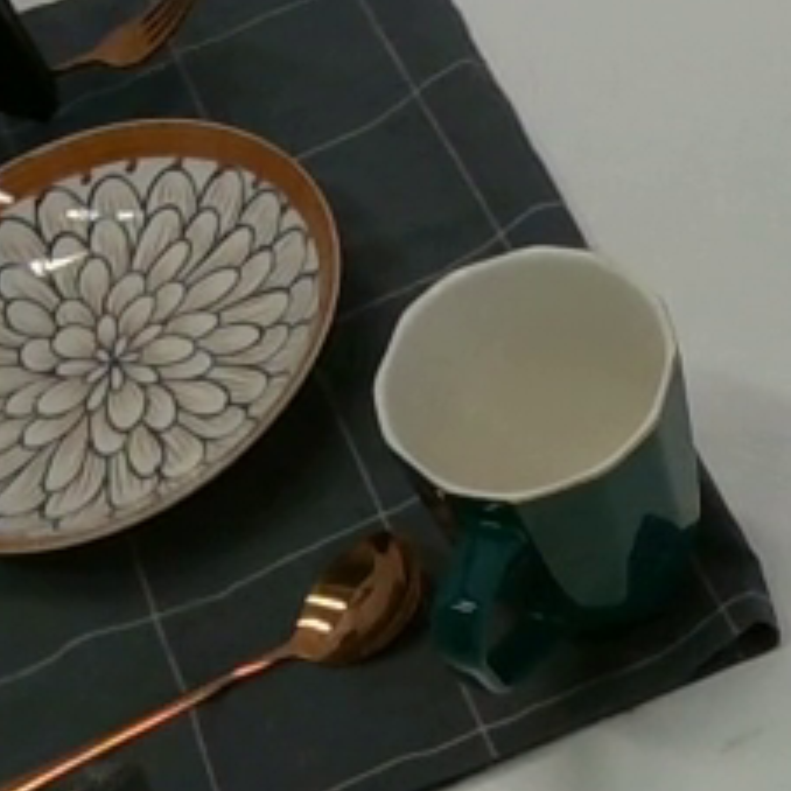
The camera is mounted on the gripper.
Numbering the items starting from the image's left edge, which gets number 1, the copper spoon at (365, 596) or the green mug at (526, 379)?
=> The copper spoon.
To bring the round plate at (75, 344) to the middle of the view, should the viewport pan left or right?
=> Left.
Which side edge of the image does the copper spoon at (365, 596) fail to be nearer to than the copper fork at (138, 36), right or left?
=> Left.
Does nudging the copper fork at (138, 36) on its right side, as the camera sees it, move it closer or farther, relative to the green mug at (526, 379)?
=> Farther.
